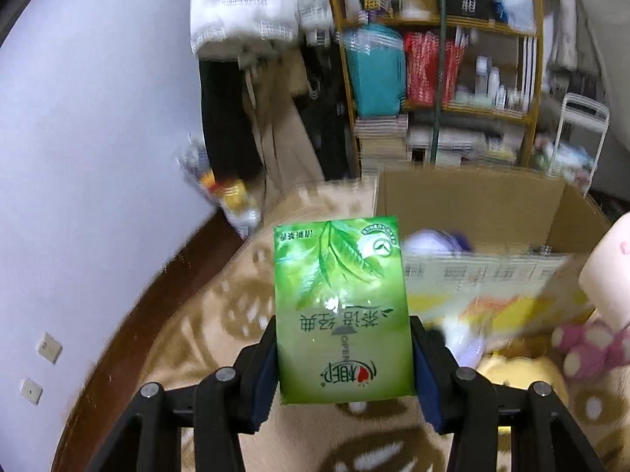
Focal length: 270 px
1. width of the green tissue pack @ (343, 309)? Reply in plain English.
0.050 meters, roughly.
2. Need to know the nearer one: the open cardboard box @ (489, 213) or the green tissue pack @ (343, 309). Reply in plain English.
The green tissue pack is nearer the lens.
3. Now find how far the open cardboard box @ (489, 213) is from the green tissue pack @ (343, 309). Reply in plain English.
Roughly 0.293 meters.
